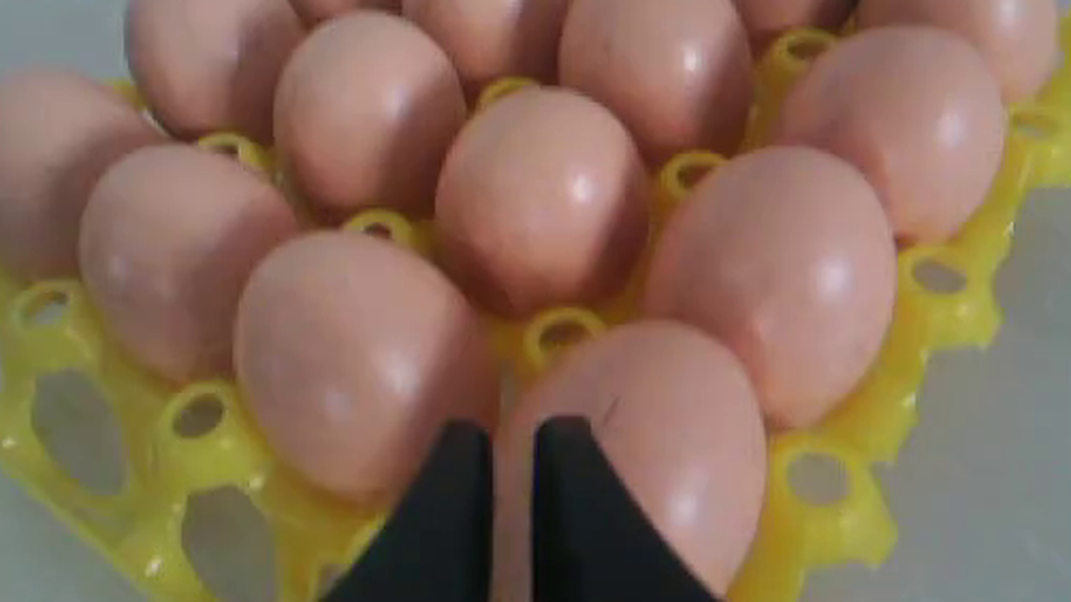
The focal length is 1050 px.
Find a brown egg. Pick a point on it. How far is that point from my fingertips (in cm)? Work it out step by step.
Where the fingertips would meet: at (514, 492), depth: about 12.0 cm
Brown egg: at (775, 257), depth: about 16.1 cm
Ahead = object depth - fingertip depth = 16.1 - 12.0 = 4.1 cm
Right of the fingertips: about 4.0 cm
Down from the fingertips: about -2.5 cm
Straight-line distance = sqrt(ahead^2 + right^2 + down^2) = sqrt(4.1^2 + 4.0^2 + (-2.5)^2) = 6.2 cm
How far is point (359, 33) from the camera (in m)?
0.207
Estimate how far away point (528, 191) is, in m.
0.177
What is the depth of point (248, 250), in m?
0.184
